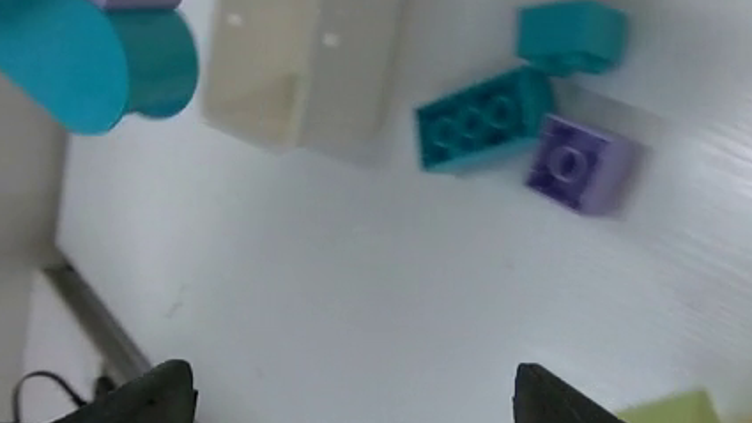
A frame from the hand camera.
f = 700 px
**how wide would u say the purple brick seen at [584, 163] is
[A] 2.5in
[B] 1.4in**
B

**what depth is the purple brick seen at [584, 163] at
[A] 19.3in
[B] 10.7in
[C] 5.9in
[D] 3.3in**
B

